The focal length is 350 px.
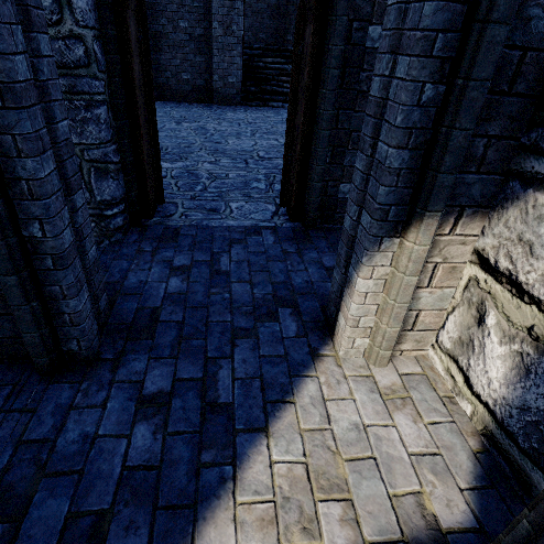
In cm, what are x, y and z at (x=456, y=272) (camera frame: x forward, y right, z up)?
(221, 113, -1)

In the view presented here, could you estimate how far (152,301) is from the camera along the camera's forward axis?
2.88 meters

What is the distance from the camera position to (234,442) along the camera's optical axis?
189 cm

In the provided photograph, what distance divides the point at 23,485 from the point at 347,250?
223 centimetres

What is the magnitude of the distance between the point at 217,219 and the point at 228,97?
10081 mm

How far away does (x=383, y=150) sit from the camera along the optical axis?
185cm

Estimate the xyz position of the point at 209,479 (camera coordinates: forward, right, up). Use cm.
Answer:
(171, -31, -103)

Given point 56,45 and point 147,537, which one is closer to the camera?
point 147,537

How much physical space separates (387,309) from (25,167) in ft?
6.80

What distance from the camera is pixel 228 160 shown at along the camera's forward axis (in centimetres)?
665

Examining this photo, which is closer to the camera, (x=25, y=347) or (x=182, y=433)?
(x=182, y=433)

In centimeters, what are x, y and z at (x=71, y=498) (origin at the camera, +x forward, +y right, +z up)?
(158, -93, -105)

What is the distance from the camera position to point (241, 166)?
634 cm

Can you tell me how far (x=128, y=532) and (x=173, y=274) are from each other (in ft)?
6.82

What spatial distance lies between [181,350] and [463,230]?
193cm

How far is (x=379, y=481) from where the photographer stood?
1.78 meters

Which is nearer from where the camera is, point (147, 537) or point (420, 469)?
point (147, 537)

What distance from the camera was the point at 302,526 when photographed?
157cm

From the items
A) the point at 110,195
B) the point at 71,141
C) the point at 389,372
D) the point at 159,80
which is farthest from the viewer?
the point at 159,80

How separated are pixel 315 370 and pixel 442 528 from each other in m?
1.03

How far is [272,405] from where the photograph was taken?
2107mm

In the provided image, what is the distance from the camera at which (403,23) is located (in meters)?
1.78

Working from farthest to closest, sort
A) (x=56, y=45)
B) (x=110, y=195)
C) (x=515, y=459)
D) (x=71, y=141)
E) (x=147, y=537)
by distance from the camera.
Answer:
(x=110, y=195) → (x=56, y=45) → (x=71, y=141) → (x=515, y=459) → (x=147, y=537)
